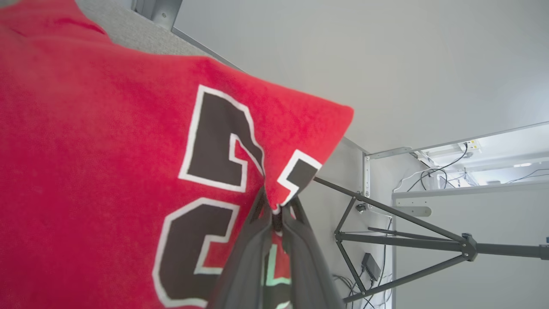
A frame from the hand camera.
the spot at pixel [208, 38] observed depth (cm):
51.2
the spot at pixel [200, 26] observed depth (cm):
48.3
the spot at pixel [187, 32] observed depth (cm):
50.3
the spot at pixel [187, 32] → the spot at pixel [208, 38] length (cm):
5.1
